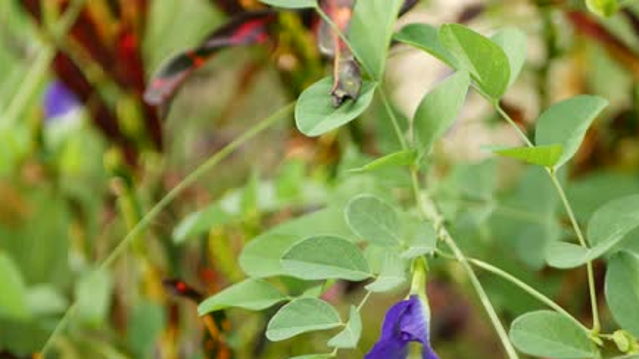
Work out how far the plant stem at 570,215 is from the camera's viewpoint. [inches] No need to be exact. 18 inches.
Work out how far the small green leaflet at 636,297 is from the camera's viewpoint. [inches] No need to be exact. 18 inches.
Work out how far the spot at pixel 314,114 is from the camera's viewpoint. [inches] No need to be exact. 19 inches.
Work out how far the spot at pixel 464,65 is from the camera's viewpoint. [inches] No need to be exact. 18 inches.
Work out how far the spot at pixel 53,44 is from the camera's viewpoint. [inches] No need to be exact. 27 inches.
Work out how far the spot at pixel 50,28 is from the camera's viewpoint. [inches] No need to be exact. 27 inches.
